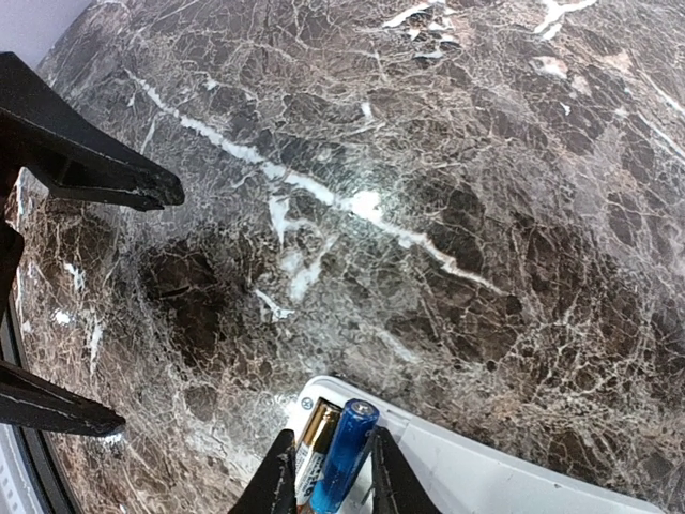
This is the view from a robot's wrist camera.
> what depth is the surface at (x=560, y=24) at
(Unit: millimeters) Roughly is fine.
Roughly 122 mm
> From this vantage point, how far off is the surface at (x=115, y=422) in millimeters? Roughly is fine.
Roughly 76 mm
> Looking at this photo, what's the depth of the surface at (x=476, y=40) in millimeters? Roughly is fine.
Roughly 134 mm
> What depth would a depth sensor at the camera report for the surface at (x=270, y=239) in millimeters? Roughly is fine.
Roughly 142 mm
